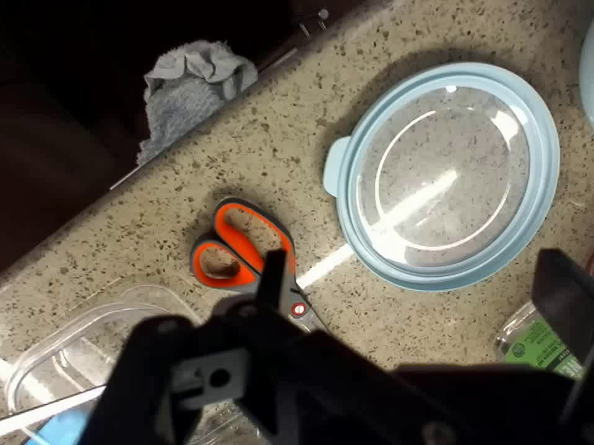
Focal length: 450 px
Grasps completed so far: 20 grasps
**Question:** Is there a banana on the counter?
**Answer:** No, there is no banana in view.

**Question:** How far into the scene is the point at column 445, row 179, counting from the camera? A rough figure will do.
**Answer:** around 37 cm

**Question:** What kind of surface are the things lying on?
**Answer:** A speckled, stone-like countertop

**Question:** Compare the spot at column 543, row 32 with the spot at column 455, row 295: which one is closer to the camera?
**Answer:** the spot at column 543, row 32

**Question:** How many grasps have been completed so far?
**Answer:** So far, 20 grasps have been completed.

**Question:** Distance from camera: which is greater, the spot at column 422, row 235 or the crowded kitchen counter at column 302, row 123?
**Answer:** the spot at column 422, row 235

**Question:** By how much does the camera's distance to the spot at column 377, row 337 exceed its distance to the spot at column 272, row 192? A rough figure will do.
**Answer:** around 8 cm

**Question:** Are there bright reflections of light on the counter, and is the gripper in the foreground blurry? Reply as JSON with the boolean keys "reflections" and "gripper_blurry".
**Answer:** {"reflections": true, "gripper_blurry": true}

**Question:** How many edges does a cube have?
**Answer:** Twelve edges

